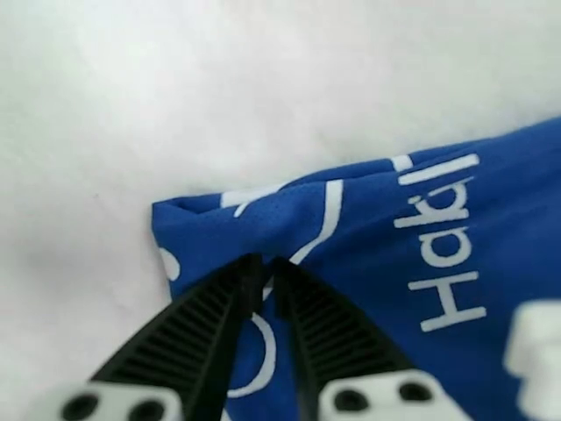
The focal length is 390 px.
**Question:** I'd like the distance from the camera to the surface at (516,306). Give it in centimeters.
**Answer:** Estimated at 12.9 cm.

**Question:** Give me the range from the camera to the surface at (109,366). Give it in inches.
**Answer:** Looks like 3.3 in.

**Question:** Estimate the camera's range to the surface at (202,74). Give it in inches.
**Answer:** The depth is 4.6 in.

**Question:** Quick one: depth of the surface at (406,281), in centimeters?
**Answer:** I'd estimate 12.9 cm.

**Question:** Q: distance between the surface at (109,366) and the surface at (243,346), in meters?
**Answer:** The distance is about 0.053 m.

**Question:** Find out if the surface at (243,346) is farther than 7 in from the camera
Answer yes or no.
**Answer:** No.

